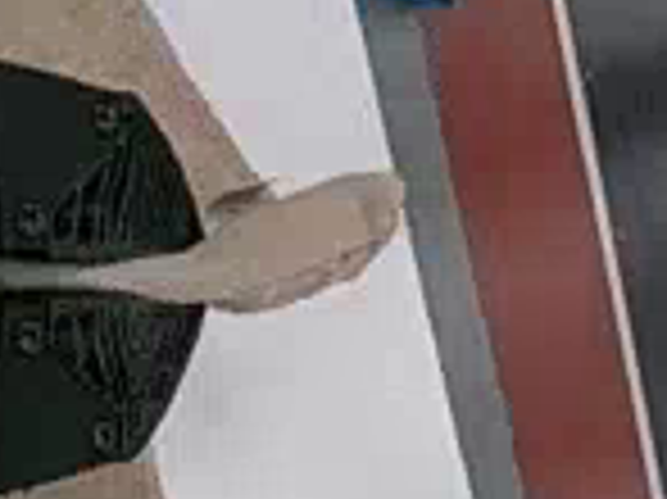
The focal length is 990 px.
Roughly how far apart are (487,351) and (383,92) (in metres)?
0.726

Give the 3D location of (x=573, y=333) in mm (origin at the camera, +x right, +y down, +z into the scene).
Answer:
(744, 259, 2959)

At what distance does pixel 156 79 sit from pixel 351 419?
0.588 feet

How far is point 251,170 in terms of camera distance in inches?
17.20

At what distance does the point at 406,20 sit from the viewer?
2307mm

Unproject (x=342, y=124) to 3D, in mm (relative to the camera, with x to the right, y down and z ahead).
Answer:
(7, -61, 492)

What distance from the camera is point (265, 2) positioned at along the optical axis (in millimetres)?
457

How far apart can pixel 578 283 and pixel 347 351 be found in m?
2.669

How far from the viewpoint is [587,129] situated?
3.248 meters

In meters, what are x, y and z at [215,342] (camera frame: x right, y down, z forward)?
(-0.045, 0.037, 0.409)

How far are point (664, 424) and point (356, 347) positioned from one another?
10.904 feet

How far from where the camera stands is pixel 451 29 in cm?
251.9

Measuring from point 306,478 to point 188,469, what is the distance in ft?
0.229

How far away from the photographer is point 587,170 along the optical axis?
3212 mm

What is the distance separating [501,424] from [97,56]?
2239mm

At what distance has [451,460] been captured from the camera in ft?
1.738

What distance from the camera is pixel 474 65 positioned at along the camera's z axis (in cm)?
261.3

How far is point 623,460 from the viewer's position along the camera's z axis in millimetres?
3141
